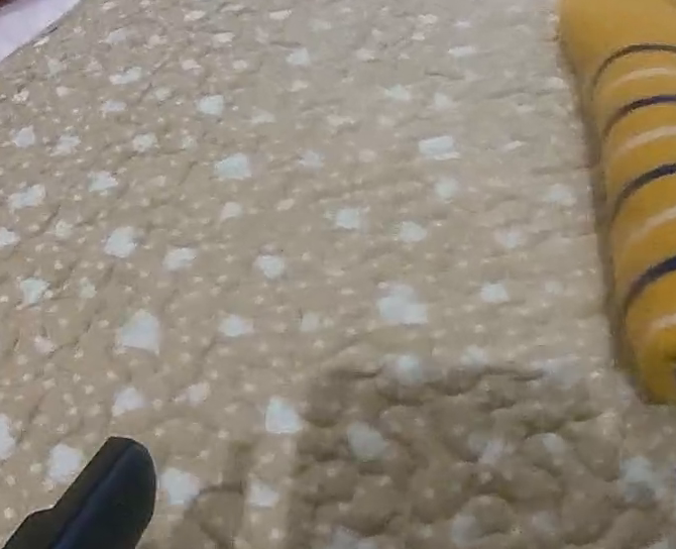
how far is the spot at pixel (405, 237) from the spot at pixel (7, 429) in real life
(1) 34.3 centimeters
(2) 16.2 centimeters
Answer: 2
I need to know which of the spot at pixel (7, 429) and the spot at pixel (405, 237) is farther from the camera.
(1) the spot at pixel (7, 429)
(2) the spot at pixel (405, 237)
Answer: 2
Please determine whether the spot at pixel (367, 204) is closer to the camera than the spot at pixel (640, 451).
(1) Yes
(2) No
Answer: 2
